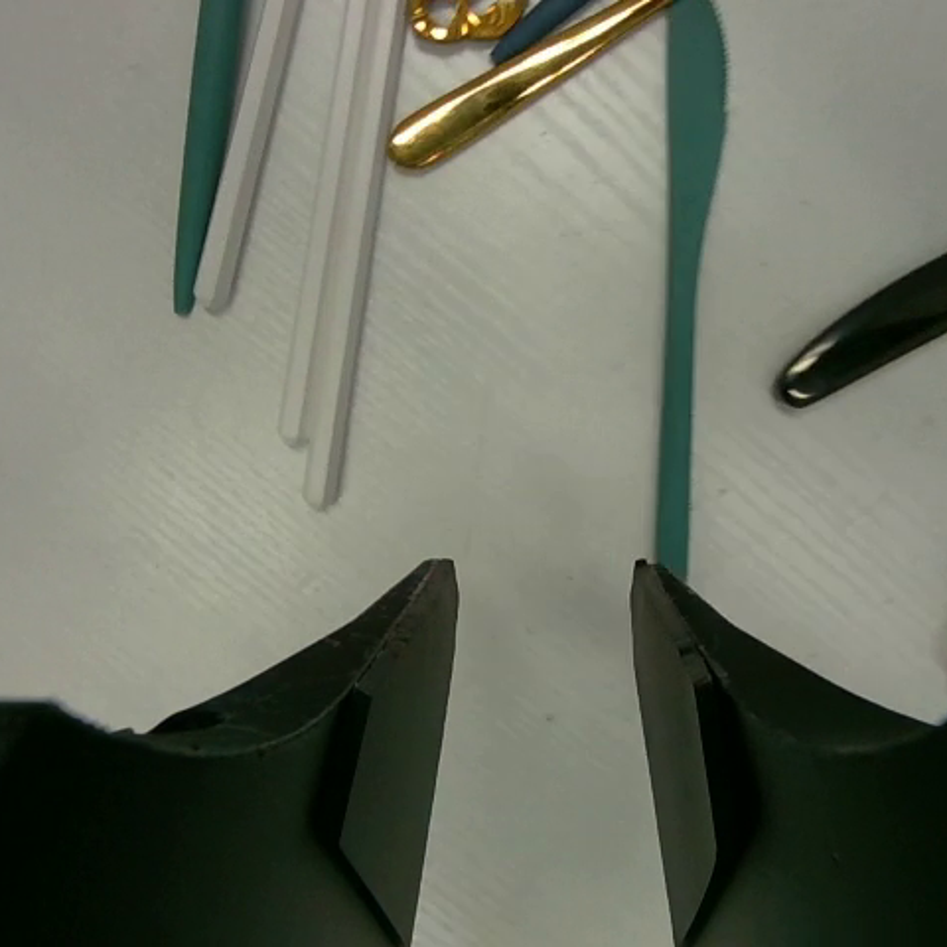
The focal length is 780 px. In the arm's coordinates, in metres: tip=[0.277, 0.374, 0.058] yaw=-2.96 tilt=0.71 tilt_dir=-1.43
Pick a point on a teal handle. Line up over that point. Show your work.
Teal handle: at (198, 152)
Where the gripper would land: (536, 526)
Offset right in the picture ≈ -0.076 m
Offset up in the picture ≈ 0.089 m
Picture right, in the arm's axes = (cos(yaw), sin(yaw)) = (cos(-2.96), sin(-2.96)) = (-0.984, -0.181)
Picture up, in the arm's axes = (-sin(yaw), cos(yaw)) = (0.181, -0.984)
Move = offset right × picture right + offset up × picture up = -0.076 × (-0.984, -0.181) + 0.089 × (0.181, -0.984) = (0.091, -0.074) m
New position = tip + move = (0.277, 0.374) + (0.091, -0.074) = (0.368, 0.300) m
Length of the move = √(0.091² + (-0.074)²) = 0.117 m
Lined up before moving (within 0.02 m)? 0.117 ≥ 0.02, so no
